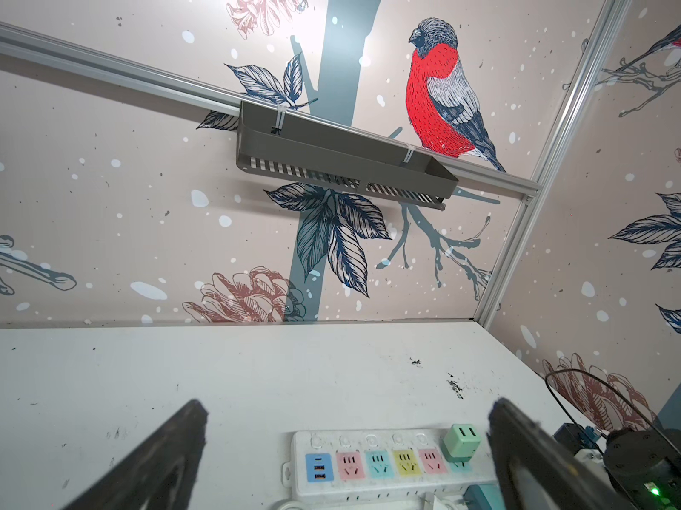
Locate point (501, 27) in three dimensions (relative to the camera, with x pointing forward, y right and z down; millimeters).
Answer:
(622, 361, -476)

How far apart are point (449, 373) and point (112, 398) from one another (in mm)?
626

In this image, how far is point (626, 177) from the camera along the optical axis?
2.031 ft

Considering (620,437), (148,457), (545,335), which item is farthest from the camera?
(545,335)

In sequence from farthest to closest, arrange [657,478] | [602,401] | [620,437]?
[602,401], [620,437], [657,478]

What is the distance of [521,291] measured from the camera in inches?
33.15

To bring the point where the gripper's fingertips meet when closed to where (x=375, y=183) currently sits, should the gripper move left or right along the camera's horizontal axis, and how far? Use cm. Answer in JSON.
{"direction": "right", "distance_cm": 6.0}

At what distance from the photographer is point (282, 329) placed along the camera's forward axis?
0.66 meters

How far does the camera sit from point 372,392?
1.800ft

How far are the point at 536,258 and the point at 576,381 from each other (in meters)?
0.30

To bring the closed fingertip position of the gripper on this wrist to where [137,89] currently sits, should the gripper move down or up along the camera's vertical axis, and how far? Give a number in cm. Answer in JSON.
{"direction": "up", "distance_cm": 28.0}

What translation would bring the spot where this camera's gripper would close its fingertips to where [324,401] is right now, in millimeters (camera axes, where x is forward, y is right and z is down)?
(410, -29, 190)

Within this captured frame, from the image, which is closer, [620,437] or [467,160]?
[620,437]

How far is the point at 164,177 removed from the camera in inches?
20.69

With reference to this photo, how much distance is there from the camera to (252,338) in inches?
23.71

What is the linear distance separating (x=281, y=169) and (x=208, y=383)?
348mm

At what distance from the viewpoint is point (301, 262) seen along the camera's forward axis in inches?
26.88

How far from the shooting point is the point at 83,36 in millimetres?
417

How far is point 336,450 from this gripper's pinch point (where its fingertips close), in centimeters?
36.7

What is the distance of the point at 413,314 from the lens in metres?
0.87

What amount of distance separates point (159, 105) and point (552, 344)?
1.02 metres

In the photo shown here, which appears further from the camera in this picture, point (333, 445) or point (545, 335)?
point (545, 335)

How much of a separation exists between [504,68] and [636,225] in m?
0.43

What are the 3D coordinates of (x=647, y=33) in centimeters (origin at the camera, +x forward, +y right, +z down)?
(60.1, 67.1, -45.2)

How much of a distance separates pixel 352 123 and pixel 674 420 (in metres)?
0.84

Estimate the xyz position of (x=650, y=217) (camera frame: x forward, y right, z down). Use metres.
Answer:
(0.577, 0.642, -0.073)

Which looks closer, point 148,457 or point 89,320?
point 148,457
